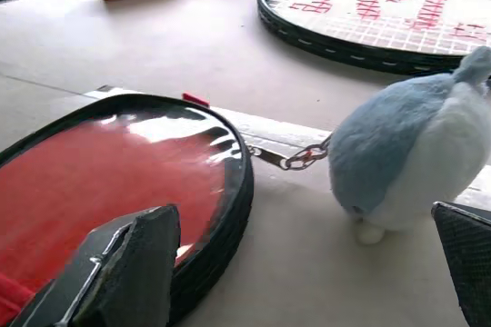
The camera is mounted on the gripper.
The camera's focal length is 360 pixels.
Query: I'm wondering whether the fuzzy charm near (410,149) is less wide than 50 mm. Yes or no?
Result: no
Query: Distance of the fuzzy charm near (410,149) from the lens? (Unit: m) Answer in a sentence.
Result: From the viewpoint of this photo, the fuzzy charm near (410,149) is 0.140 m away.
